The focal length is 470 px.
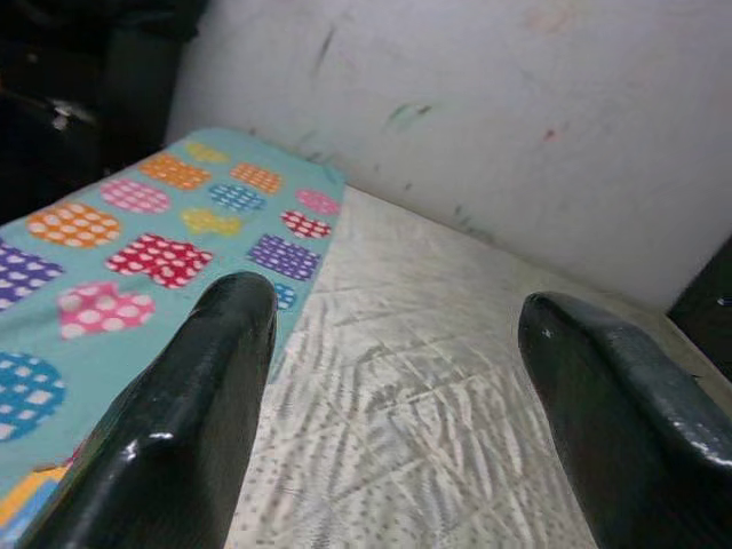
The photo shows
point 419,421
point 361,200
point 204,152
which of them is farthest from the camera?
point 361,200

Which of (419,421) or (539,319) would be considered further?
(419,421)

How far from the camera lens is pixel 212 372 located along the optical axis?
0.065 metres

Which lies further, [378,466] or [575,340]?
[378,466]

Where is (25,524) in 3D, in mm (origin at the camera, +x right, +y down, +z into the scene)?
(-282, 203, 376)

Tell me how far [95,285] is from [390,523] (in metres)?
0.512

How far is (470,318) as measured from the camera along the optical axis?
40.44 inches

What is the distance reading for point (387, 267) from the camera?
1080mm

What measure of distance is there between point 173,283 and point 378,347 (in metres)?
0.352

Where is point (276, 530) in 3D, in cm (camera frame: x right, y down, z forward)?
(-9.8, 26.1, 47.0)

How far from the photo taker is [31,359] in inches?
20.45

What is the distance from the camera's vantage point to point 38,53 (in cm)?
100.7

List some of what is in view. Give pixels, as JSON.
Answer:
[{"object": "marked white wall", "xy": [492, 103]}]

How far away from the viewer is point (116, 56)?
103.3 centimetres

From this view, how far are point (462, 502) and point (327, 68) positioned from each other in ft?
3.927

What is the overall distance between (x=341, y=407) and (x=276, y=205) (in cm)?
60.5

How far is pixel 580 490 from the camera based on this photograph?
0.254ft

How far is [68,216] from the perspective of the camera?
758 millimetres
